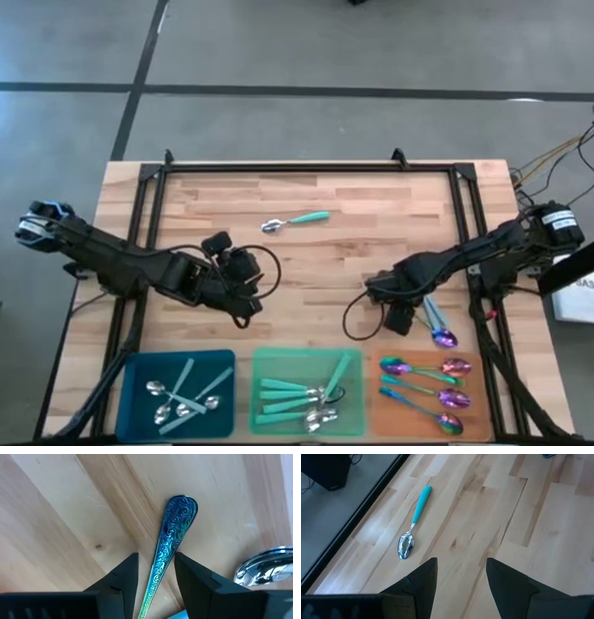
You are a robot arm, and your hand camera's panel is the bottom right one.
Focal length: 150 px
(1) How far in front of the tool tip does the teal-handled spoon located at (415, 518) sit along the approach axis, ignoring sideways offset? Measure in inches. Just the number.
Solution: 9.5
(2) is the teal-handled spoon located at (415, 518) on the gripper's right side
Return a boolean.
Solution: false
